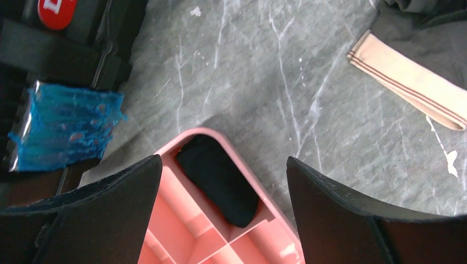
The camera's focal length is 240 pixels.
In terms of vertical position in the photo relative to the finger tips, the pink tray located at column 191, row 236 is further down.
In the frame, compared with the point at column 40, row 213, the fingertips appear higher.
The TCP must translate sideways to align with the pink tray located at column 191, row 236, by 0.047 m to the left.
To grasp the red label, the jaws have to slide left.
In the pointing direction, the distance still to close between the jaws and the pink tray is 0.009 m.
